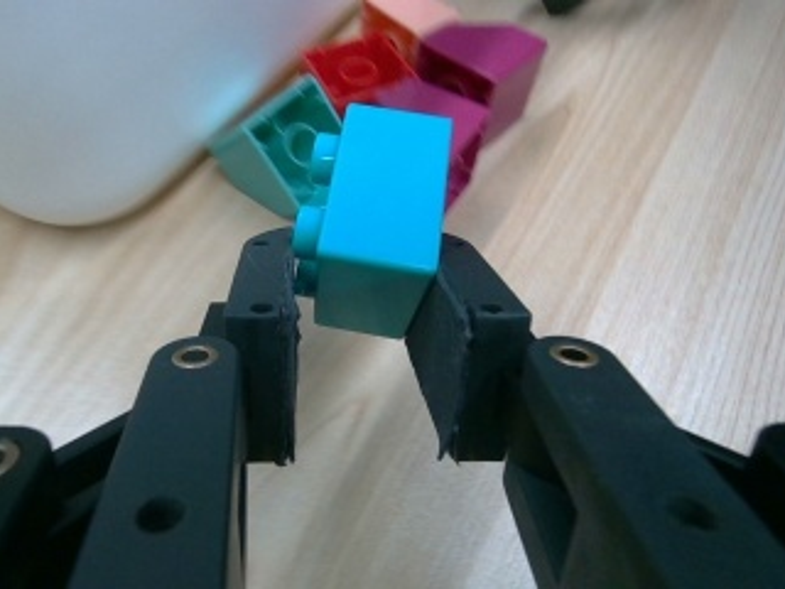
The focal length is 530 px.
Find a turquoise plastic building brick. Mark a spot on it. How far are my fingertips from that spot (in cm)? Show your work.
Where the fingertips would meet: at (344, 271), depth ~ 10.8 cm
Turquoise plastic building brick: at (366, 236), depth ~ 8.5 cm
Forward = object depth - fingertip depth = 8.5 - 10.8 = -2.3 cm
Right of the fingertips ~ 0.3 cm
Down from the fingertips ~ -0.5 cm
Distance = sqrt(forward**2 + right**2 + down**2) = sqrt((-2.3)**2 + 0.3**2 + (-0.5)**2) = 2.4 cm
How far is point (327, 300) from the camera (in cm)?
9.9
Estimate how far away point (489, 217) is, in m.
0.17
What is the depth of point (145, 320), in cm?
15.8
